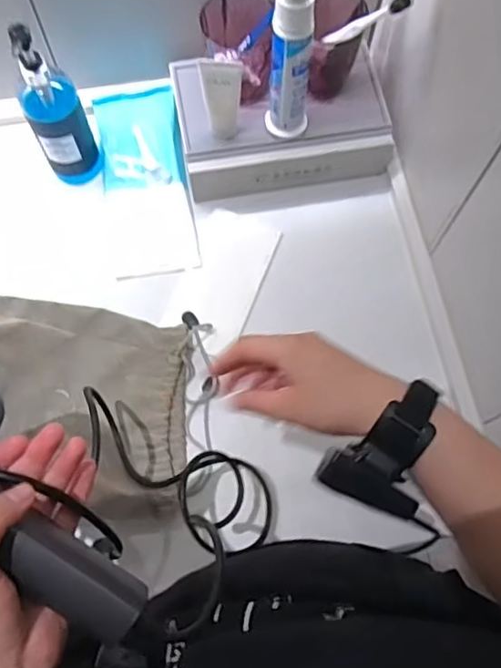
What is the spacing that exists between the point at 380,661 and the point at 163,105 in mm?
660

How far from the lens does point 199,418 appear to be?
2.127 ft

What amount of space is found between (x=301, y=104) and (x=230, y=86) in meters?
0.085

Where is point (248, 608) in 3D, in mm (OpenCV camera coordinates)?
(-1, 170, 359)

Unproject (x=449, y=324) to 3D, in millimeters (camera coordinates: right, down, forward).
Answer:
(226, -10, 664)

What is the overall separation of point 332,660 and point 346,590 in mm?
74

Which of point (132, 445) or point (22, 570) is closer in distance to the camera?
point (22, 570)

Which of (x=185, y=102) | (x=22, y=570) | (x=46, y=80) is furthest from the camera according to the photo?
(x=185, y=102)

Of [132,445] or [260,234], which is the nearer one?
[132,445]

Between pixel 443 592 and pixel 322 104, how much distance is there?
555 mm

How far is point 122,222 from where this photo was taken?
0.741 m

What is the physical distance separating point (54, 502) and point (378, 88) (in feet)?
1.964

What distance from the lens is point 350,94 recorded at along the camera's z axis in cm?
71.5

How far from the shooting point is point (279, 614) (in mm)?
353

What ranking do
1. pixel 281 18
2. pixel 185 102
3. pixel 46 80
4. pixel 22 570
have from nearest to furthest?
pixel 22 570
pixel 281 18
pixel 46 80
pixel 185 102

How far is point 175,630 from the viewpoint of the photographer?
36.2 cm

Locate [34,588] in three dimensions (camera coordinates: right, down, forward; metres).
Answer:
(-0.121, 0.142, 0.326)

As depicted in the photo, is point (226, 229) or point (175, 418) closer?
point (175, 418)

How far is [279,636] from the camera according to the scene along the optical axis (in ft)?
1.123

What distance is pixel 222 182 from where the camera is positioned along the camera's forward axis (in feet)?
2.337

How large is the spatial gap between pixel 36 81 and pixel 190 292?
266mm

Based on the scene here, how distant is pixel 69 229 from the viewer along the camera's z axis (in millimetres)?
738

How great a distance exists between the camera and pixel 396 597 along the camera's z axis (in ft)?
1.273
